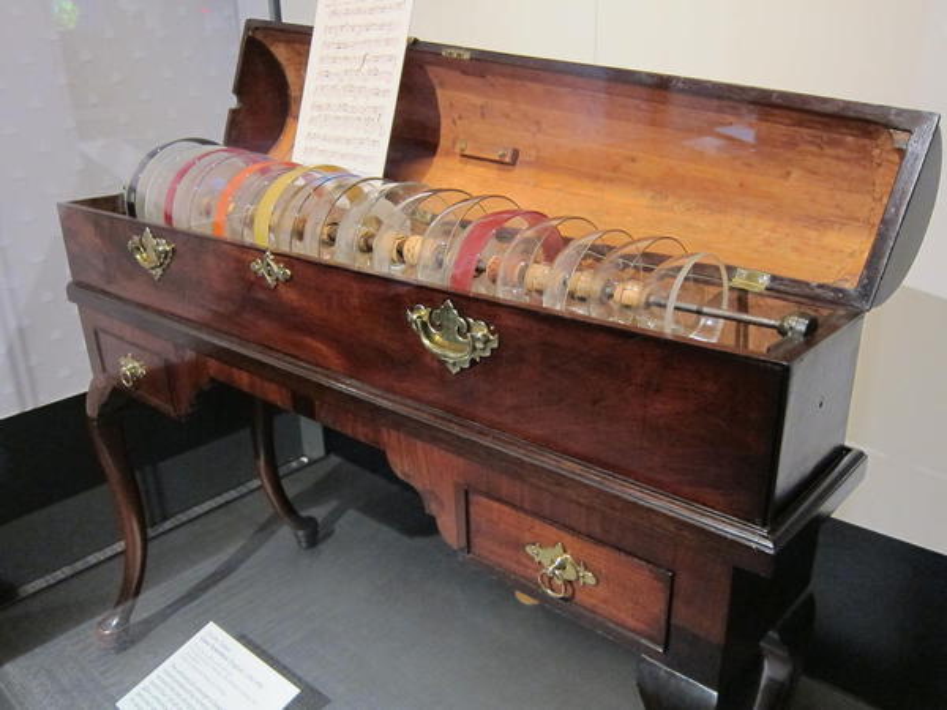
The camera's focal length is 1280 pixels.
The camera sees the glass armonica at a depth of 1.7 m.
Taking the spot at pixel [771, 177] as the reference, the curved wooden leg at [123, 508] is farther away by 0.6 m.
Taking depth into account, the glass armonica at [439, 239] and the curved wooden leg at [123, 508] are 0.9 m apart.
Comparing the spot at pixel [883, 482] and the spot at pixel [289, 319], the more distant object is the spot at pixel [883, 482].
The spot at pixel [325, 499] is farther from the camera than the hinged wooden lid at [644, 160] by 1.1 m.
